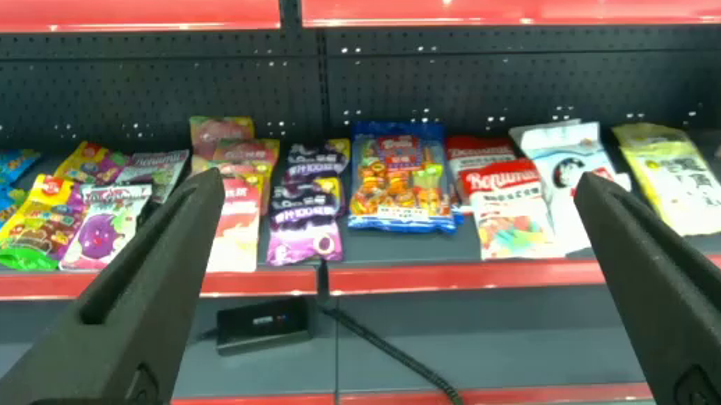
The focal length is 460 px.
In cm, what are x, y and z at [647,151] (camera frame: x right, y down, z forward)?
(50.2, -9.0, 79.0)

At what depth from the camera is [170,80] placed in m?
0.766

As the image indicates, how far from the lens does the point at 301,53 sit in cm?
73.6

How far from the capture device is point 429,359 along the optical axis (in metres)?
0.977

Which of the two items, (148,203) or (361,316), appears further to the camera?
(361,316)

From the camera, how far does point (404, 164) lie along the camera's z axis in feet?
2.466

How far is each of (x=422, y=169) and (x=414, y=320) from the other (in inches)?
17.02

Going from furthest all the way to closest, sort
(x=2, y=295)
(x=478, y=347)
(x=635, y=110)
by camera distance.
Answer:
1. (x=478, y=347)
2. (x=635, y=110)
3. (x=2, y=295)

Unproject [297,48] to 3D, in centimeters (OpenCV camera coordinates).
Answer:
(-10.1, -24.4, 72.8)

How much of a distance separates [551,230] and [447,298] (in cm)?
43.1

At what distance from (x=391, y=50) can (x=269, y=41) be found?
19.4 centimetres

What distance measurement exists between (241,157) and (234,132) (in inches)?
2.76

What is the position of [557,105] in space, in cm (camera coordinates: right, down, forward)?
(35.7, -17.6, 82.6)

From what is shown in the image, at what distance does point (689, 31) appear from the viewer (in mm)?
729

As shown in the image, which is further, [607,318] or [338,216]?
[607,318]

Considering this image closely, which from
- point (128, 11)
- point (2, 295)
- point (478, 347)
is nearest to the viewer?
point (128, 11)

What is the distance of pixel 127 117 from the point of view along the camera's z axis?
81.8cm

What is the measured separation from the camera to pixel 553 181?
72.1 centimetres

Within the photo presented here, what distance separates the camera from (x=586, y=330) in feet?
3.356

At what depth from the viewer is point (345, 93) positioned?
2.592 feet

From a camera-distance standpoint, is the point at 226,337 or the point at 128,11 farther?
the point at 226,337

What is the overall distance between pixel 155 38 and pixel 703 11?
27.38 inches

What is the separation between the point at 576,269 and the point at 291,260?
42.4 cm
